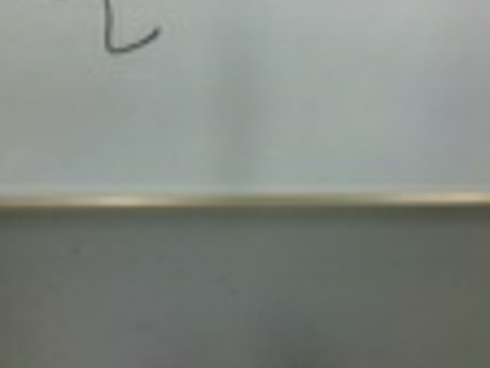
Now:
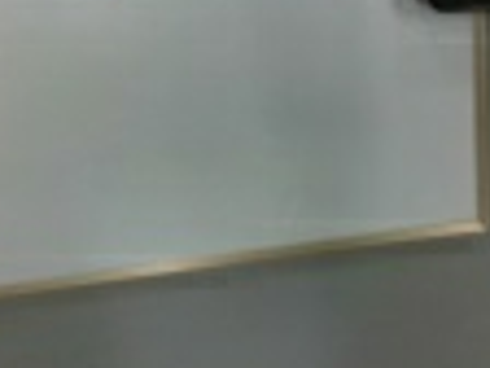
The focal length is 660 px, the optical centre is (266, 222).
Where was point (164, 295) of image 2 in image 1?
[323, 230]
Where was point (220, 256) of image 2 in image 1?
[400, 195]
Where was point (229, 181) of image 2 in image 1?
[429, 124]
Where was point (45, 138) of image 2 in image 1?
[271, 57]
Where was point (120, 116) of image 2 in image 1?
[346, 46]
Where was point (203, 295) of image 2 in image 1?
[360, 235]
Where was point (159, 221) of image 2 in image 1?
[353, 153]
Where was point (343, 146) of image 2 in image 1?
out of view
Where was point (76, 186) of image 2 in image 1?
[285, 108]
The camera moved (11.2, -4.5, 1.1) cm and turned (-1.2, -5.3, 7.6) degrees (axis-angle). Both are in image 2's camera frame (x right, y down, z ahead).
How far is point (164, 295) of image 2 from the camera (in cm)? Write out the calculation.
In image 1: (323, 230)
Lens distortion: small
With the camera's turn undone = (323, 230) rotated by (1.2, 5.3, -7.6) degrees = (385, 204)
Disparity in x = 385 - 164 = 221 px
Pixels from centre = 385 - 266 = 119 px
Depth = (focal length * move right - pixels from centre * move ahead) / disparity = (660 * 11.2 - 119 * 1.1) / 221 = (7392 - 130.9) / 221 = 7261.1 / 221 = 32.9 cm
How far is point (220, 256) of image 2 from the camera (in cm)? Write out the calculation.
In image 1: (400, 195)
Lens distortion: small
With the camera's turn undone = (400, 195) rotated by (1.2, 5.3, -7.6) degrees = (459, 158)
Disparity in x = 459 - 220 = 239 px
Pixels from centre = 459 - 266 = 193 px
Depth = (focal length * move right - pixels from centre * move ahead) / disparity = (660 * 11.2 - 193 * 1.1) / 239 = (7392 - 212.3) / 239 = 7179.7 / 239 = 30.0 cm
